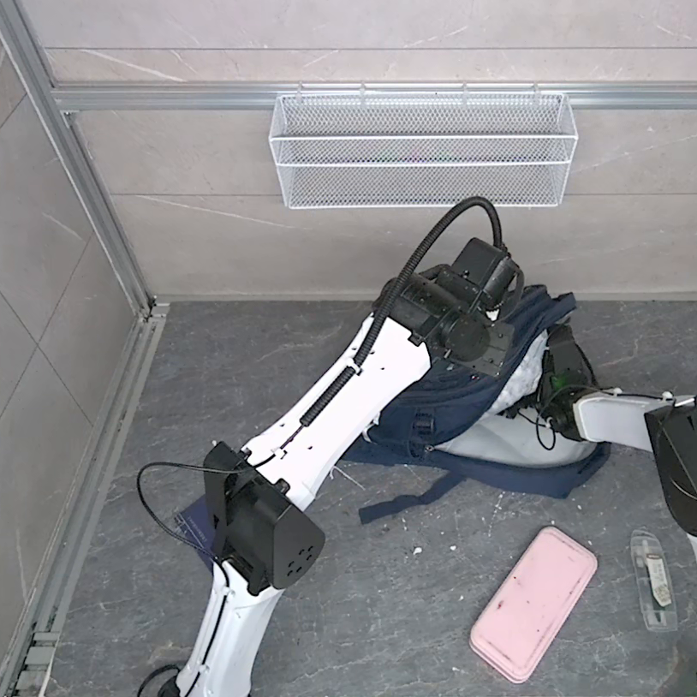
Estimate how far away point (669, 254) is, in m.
1.19
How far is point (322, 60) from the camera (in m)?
0.91
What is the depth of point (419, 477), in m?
0.98
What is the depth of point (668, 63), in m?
0.92
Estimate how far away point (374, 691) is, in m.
0.79
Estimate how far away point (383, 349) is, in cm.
55.6
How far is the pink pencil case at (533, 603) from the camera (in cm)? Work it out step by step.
Opposite edges: (492, 668), (574, 538)
True size ~ 21.0 cm
Size in pixels = sqrt((574 - 492)**2 + (668 - 538)**2) = 154 px
Focal length ~ 620 px
Depth = focal length * true size / size in pixels = 620 * 21.0 / 154 = 84.5 cm
